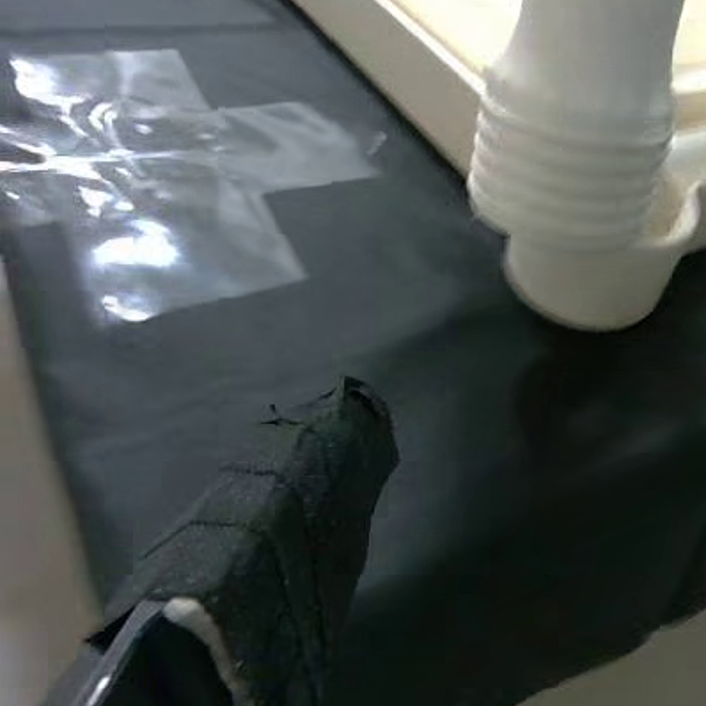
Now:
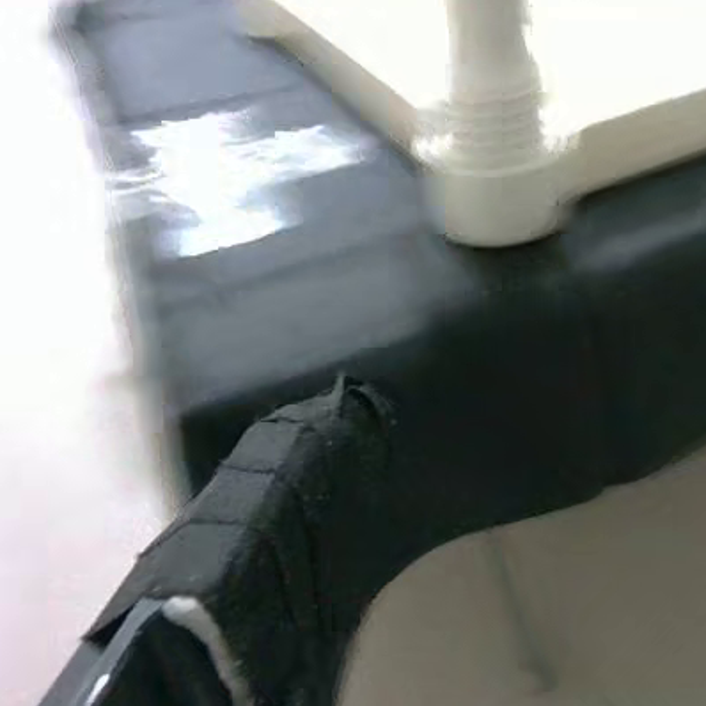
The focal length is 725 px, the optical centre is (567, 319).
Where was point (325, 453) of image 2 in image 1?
on the gripper
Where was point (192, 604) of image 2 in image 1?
on the gripper
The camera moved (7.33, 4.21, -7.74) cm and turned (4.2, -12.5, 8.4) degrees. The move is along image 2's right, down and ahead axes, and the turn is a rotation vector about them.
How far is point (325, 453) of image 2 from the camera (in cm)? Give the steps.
Same point in image 1: it moves with the camera, so can't triangulate
Depth ≈ 8.1 cm
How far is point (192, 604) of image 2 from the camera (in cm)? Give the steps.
Same point in image 1: it moves with the camera, so can't triangulate
Depth ≈ 5.8 cm
